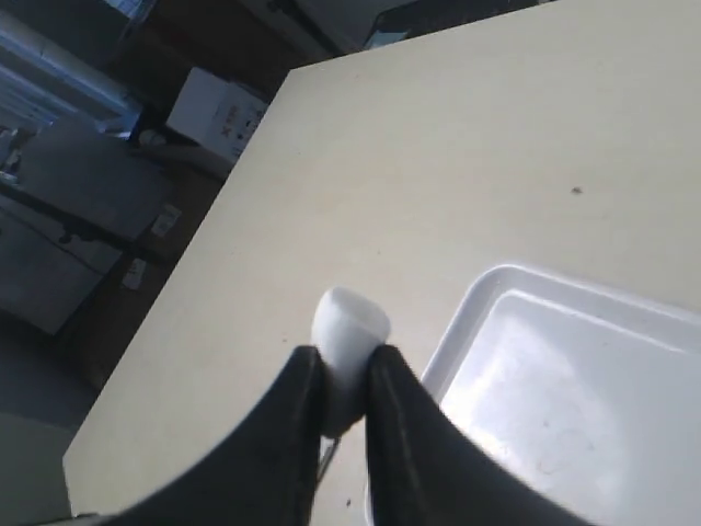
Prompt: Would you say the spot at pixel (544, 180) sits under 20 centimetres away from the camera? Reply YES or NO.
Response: NO

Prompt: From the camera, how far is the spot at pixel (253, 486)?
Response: In this image, the depth of the spot at pixel (253, 486) is roughly 0.066 metres.

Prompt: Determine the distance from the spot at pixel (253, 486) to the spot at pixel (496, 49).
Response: The direct distance between the spot at pixel (253, 486) and the spot at pixel (496, 49) works out to 0.488 metres.

